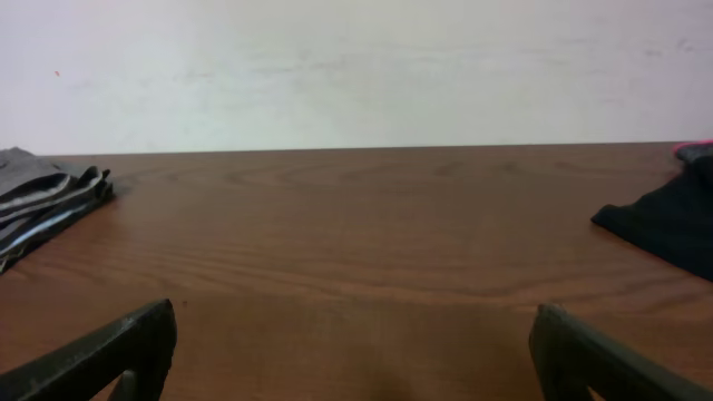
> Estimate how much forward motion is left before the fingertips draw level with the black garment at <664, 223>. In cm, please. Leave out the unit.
25.0
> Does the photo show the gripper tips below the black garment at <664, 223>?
yes
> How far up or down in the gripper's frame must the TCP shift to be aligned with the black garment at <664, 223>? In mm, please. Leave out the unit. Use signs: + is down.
102
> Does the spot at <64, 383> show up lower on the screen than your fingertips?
yes
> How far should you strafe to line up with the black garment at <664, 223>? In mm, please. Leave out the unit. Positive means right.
313
